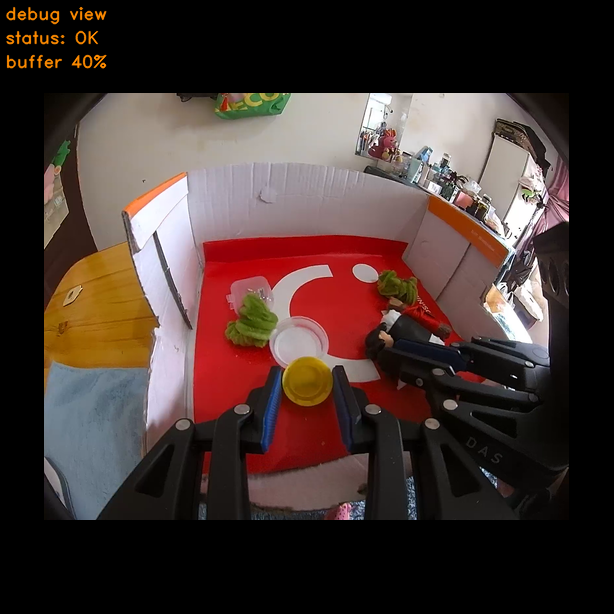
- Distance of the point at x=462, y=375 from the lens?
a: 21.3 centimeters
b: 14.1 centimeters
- b: 14.1 centimeters
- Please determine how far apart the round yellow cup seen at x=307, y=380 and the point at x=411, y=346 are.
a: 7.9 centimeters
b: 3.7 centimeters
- a: 7.9 centimeters
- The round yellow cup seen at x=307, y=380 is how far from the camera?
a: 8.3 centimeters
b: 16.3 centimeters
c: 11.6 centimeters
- c: 11.6 centimeters
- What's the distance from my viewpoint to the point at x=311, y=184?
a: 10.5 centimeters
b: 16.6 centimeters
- b: 16.6 centimeters
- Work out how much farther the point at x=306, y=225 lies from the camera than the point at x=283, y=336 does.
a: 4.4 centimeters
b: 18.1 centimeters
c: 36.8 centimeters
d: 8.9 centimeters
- a: 4.4 centimeters
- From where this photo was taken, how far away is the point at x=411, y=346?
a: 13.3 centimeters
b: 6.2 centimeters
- a: 13.3 centimeters
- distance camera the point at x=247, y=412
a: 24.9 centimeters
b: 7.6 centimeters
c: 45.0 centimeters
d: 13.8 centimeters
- b: 7.6 centimeters
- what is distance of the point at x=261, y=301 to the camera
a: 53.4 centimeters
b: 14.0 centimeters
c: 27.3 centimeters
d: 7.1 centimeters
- b: 14.0 centimeters
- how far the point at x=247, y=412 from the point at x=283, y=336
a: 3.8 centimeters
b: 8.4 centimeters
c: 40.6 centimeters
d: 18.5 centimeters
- b: 8.4 centimeters
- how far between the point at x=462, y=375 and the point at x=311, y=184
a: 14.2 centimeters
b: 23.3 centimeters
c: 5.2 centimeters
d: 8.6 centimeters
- b: 23.3 centimeters
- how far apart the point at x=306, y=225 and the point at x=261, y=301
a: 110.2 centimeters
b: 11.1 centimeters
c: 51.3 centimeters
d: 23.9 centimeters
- b: 11.1 centimeters
